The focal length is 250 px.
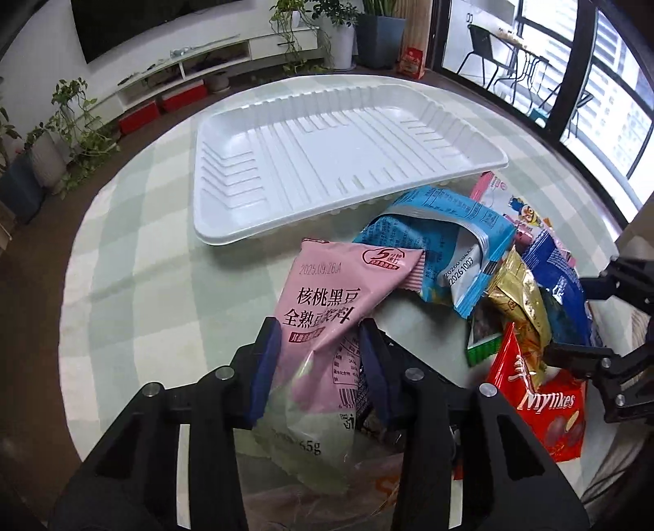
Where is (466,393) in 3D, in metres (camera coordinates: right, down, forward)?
(0.050, 0.045, 0.067)

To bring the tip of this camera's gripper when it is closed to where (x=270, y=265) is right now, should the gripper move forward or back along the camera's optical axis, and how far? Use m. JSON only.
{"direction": "forward", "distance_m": 0.032}

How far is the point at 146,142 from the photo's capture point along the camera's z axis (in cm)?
119.4

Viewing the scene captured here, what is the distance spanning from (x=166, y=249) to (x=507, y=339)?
0.230 metres

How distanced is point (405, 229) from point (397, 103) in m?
0.244

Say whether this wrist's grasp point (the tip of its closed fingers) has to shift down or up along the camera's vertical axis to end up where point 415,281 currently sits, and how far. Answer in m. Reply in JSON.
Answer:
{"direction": "up", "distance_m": 0.024}

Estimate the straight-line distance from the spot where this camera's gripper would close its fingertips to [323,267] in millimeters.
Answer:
32

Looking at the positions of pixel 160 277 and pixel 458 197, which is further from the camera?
pixel 160 277

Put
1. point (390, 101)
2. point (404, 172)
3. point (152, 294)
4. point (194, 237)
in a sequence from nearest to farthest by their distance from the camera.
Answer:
point (152, 294)
point (194, 237)
point (404, 172)
point (390, 101)

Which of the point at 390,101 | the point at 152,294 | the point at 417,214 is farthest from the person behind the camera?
the point at 390,101

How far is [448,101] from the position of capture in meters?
0.323

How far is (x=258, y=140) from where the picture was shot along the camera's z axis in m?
0.242

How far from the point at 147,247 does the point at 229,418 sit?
16.8cm

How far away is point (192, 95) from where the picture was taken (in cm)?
141.2

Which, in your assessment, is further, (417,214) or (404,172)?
(404,172)

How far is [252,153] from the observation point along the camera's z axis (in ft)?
0.750

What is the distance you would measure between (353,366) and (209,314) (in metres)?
0.092

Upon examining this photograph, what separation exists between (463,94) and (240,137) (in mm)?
2271

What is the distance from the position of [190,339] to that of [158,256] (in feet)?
0.249

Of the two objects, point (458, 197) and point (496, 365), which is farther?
point (458, 197)

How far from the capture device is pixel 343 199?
0.149 meters

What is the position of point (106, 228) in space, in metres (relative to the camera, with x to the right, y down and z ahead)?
(-0.215, -0.033, 0.186)

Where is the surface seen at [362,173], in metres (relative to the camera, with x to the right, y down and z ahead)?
(0.037, -0.075, 0.205)

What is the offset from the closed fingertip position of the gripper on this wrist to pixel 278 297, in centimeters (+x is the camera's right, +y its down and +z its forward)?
(-2.4, -1.3, 2.0)

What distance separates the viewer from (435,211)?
0.410 ft

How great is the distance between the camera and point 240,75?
1599 mm

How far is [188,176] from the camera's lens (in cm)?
21.9
